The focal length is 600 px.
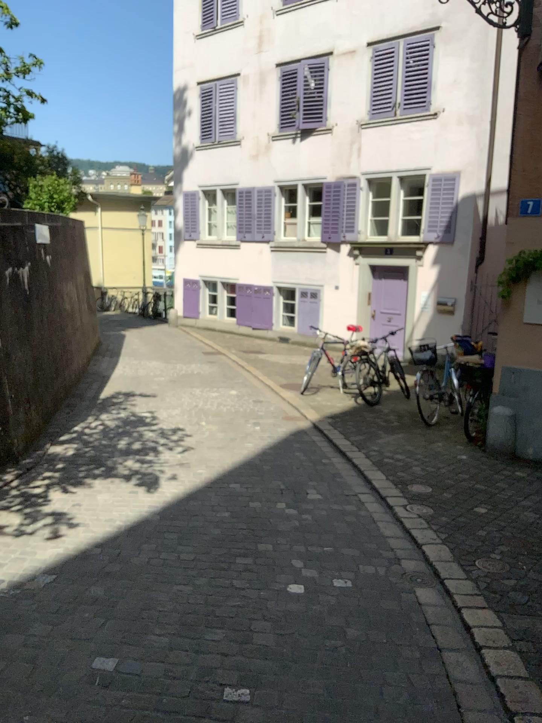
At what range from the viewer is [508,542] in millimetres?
3904

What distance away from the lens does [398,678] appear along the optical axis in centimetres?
246

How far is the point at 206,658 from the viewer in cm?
250

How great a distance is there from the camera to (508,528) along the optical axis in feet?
13.6

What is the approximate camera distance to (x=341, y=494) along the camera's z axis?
482cm

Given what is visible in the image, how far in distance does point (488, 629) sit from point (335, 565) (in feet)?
3.10

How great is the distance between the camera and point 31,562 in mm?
3328

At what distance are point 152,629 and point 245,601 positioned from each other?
0.51 metres

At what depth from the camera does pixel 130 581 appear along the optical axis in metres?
3.14

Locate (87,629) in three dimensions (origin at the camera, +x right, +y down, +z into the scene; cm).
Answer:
(-81, 119, 266)

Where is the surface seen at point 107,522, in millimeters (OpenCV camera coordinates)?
(-1089, 1077, 3990)

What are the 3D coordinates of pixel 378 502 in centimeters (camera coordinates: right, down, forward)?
(82, 110, 464)

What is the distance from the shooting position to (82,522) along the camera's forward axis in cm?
397

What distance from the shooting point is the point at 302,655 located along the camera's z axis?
8.44ft
